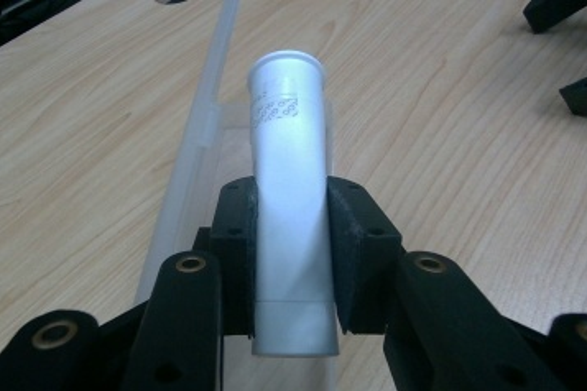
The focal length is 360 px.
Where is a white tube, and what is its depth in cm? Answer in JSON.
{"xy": [293, 304], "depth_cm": 8.7}
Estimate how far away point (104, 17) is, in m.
0.340
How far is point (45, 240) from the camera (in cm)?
20.4
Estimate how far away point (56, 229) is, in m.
0.208
